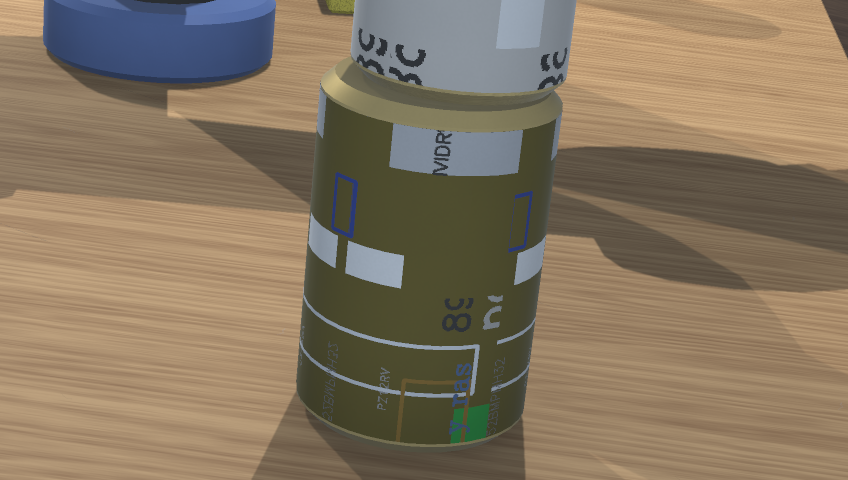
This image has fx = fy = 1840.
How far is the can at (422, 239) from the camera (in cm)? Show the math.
Real size ~ 10.9 cm
Opposite edges: (395, 449), (440, 102)
Size in the image = sqrt((440 - 395)**2 + (449 - 102)**2) = 350 px
Distance = focal length * real size / size in the image = 1840 * 10.9 / 350 = 57.3 cm
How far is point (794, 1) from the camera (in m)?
1.23
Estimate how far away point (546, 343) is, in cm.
65.4
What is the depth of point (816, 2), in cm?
123.8
